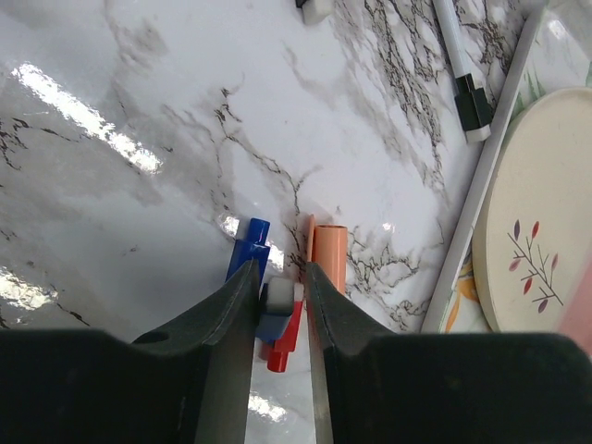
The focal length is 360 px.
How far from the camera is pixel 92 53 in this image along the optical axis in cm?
13.0

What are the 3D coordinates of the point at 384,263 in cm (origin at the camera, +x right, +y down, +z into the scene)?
(4.8, 2.1, 20.4)

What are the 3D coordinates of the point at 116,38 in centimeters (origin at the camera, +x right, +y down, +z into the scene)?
(-6.8, -7.0, 13.3)

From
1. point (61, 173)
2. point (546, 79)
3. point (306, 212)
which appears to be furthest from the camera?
point (546, 79)

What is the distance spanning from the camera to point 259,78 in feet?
0.529

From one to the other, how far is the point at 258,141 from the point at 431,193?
115 millimetres

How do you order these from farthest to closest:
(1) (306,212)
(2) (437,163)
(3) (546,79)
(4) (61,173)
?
(3) (546,79), (2) (437,163), (1) (306,212), (4) (61,173)

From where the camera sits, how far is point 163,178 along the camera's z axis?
14.5 centimetres

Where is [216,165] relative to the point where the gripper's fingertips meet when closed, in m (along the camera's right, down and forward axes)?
(-0.029, -0.045, 0.006)

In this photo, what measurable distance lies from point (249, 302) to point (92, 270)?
0.063 metres

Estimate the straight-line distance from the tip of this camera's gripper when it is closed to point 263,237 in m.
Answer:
0.020

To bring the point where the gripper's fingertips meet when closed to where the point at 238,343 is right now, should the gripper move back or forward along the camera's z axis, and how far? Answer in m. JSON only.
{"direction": "back", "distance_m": 0.048}

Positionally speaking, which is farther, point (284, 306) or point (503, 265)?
point (503, 265)

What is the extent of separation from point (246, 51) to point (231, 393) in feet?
0.447

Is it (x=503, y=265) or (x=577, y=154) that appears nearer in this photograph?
(x=503, y=265)

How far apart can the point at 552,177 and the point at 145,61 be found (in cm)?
27.1

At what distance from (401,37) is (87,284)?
0.648 feet

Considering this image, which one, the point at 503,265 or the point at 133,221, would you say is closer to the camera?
the point at 133,221

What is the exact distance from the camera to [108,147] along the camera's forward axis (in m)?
0.134

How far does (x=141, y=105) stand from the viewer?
13.9 cm

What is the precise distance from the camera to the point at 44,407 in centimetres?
3.1

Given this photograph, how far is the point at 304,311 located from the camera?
0.594 feet

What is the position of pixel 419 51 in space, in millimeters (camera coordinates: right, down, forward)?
(70, -101, 207)

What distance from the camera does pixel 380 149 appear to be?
198 mm

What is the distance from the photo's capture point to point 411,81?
0.206m

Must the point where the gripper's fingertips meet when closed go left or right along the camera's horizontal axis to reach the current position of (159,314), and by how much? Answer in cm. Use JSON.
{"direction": "left", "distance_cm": 5.0}

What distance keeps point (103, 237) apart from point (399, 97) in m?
0.164
